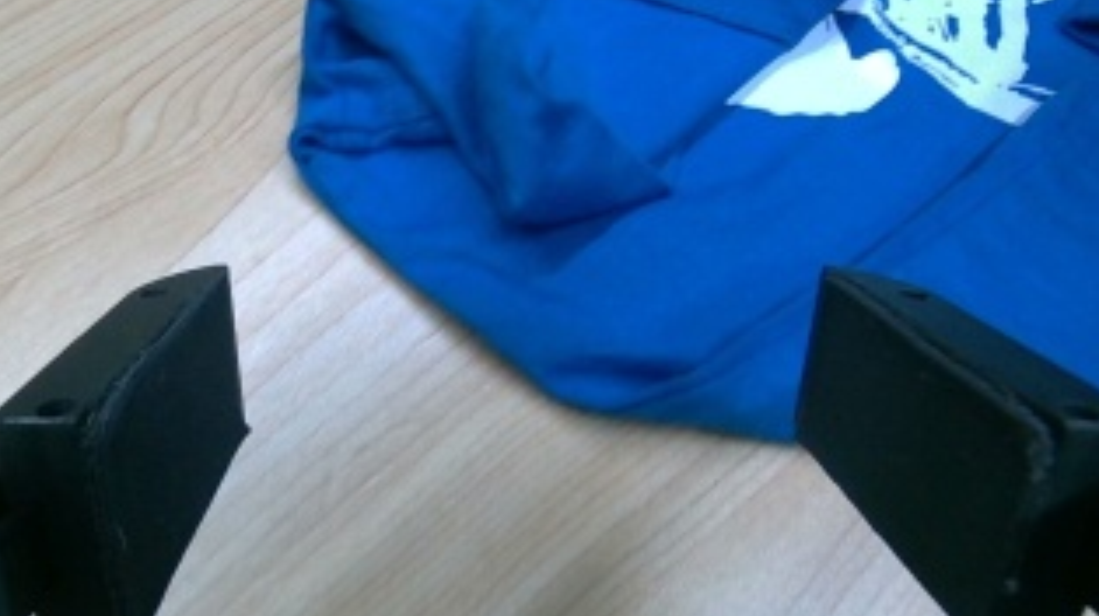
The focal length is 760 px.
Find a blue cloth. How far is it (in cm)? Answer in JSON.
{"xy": [673, 92], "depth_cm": 17.5}
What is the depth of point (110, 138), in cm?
17.3
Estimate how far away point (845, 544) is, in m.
0.132
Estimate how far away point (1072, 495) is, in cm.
6.6
